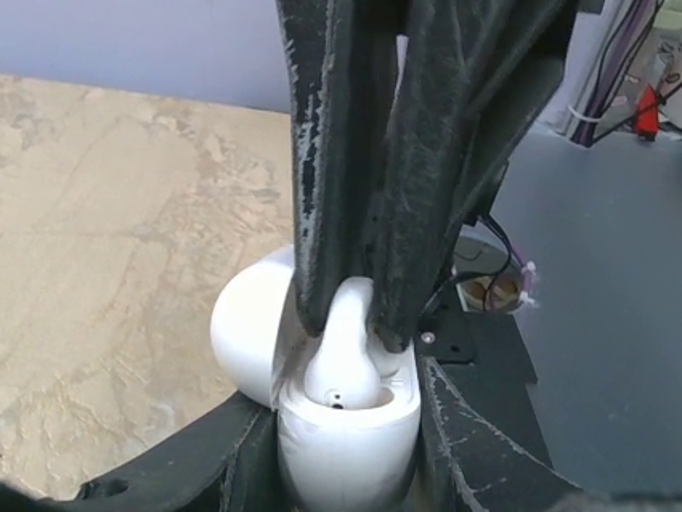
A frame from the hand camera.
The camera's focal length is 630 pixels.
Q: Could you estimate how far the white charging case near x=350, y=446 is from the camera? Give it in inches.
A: approximately 3.8 in
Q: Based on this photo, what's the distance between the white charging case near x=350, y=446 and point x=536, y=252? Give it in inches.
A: approximately 18.7 in
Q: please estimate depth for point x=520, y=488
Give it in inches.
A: approximately 2.8 in
